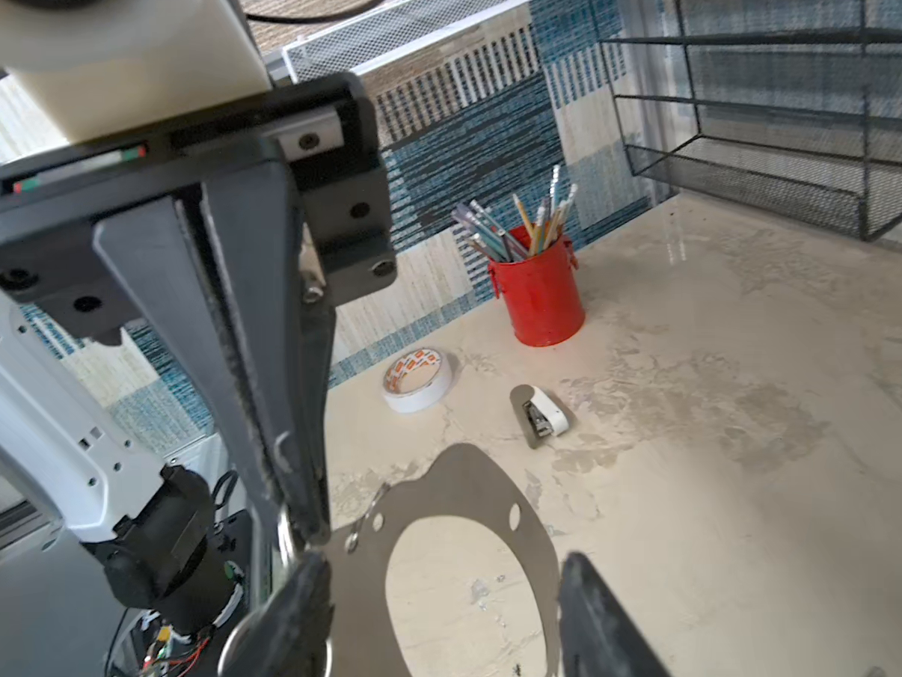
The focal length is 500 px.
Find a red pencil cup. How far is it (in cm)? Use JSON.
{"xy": [535, 283], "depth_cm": 57.9}
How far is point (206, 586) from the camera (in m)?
0.453
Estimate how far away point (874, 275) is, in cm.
51.3
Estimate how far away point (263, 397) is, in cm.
11.7
